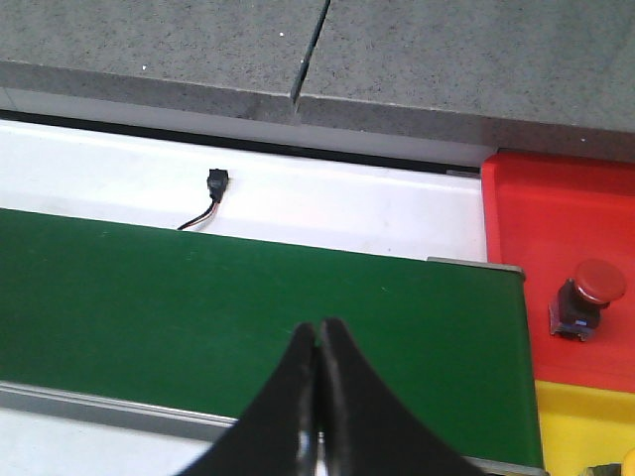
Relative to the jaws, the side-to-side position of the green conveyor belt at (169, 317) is twelve centimetres to the left.
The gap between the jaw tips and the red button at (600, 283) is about thirty-four centimetres.
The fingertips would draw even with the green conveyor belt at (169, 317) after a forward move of twenty-four centimetres.
